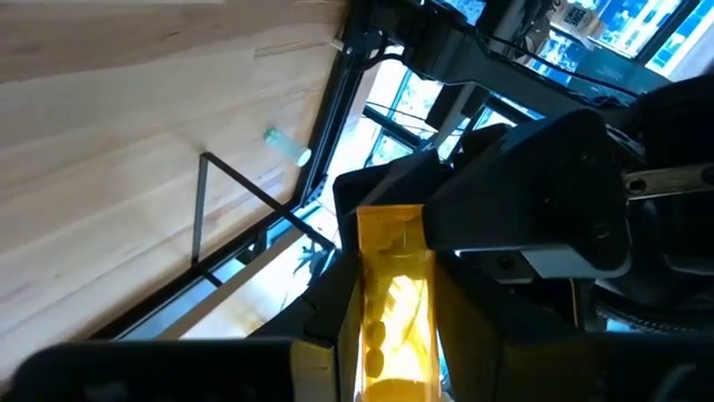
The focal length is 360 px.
Of the surface at <296, 95> and the surface at <195, 114>, which is a longer way from the camera? Reply in plain English.
Between the surface at <195, 114> and the surface at <296, 95>, the one that lies farther from the camera is the surface at <296, 95>.

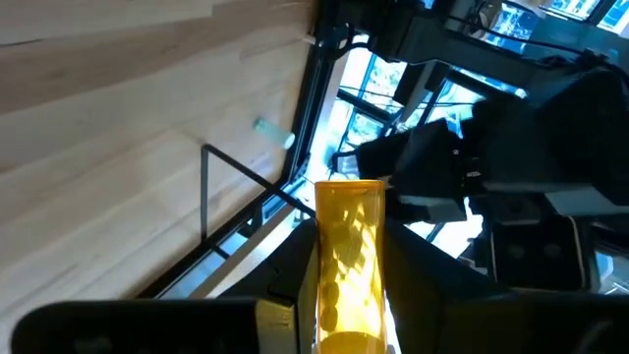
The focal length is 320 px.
Of the surface at <35, 187> and the surface at <159, 198>, which is a longer way from the camera? Reply in plain English.
Between the surface at <159, 198> and the surface at <35, 187>, the one that lies farther from the camera is the surface at <159, 198>.

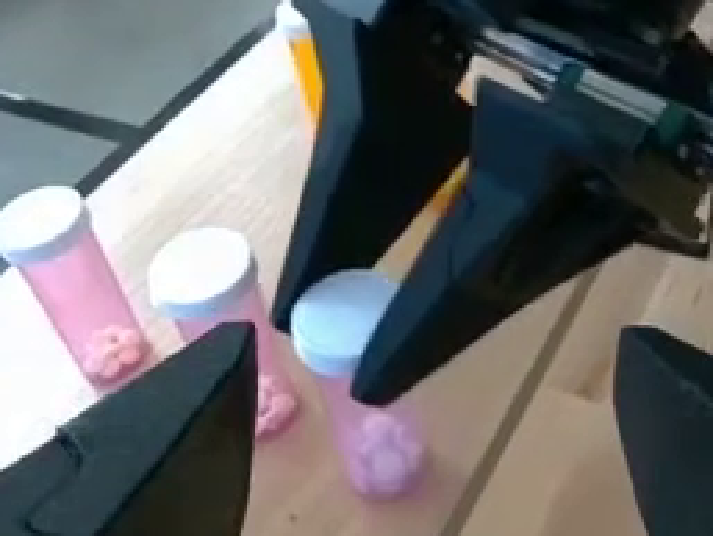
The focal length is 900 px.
Of the surface at <570, 251> and the surface at <151, 9>, which is a longer way from the camera? Reply in plain English.
Between the surface at <151, 9> and the surface at <570, 251>, the one that lies farther from the camera is the surface at <151, 9>.

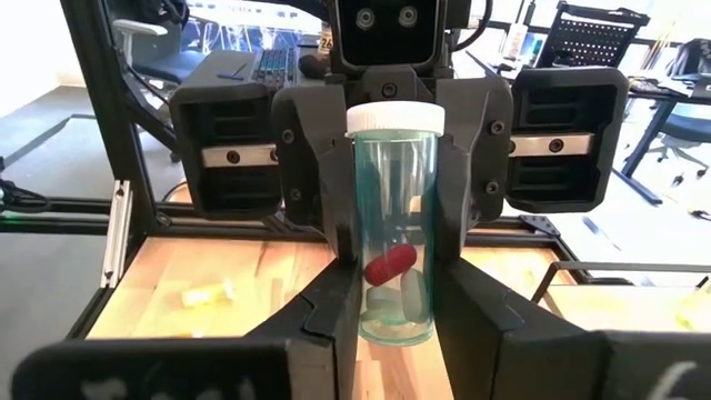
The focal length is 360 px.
Of the surface at <361, 38> and the surface at <667, 242>, which is a longer way from the camera? Reply in plain English.
Between the surface at <667, 242> and the surface at <361, 38>, the one that lies farther from the camera is the surface at <667, 242>.

